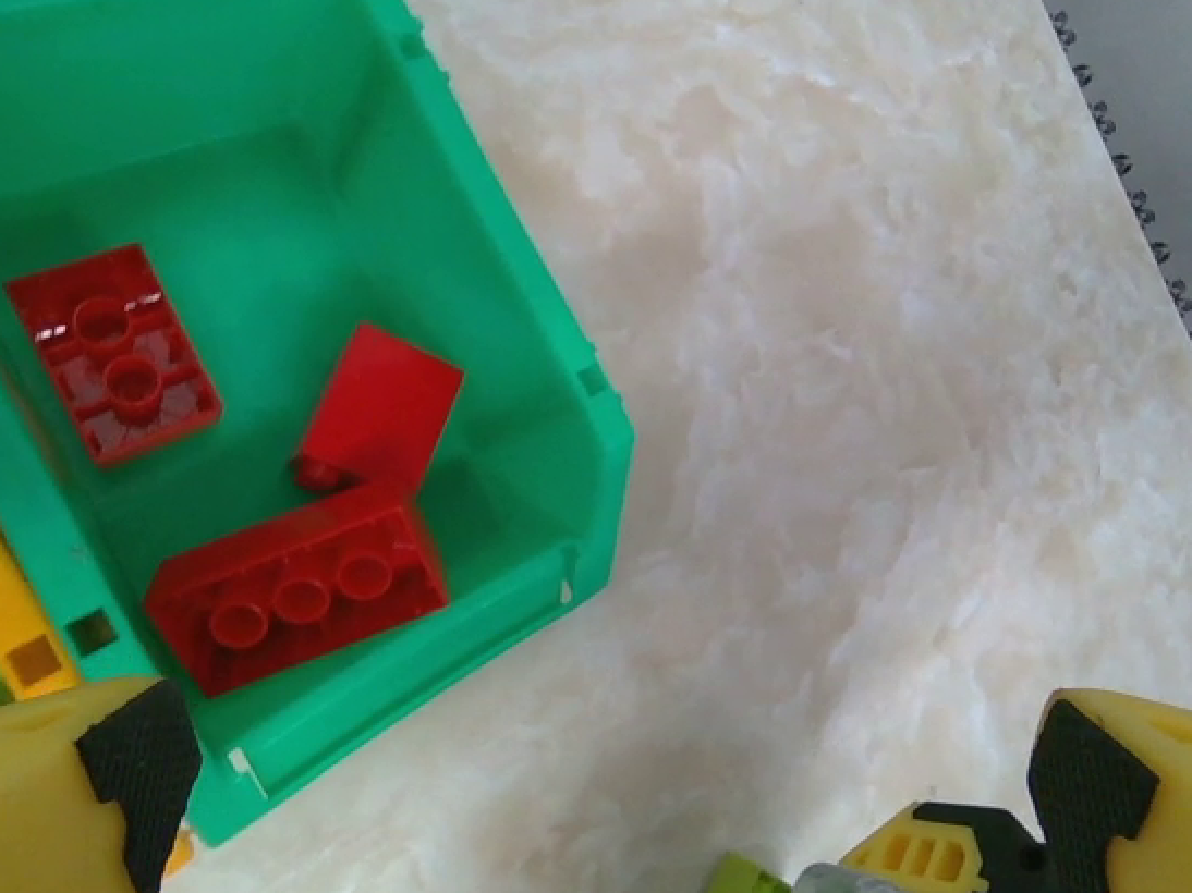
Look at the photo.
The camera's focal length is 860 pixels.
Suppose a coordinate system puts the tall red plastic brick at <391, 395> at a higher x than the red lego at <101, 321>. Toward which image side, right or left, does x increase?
Right
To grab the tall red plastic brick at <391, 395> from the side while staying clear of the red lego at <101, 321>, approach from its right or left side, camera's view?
Right
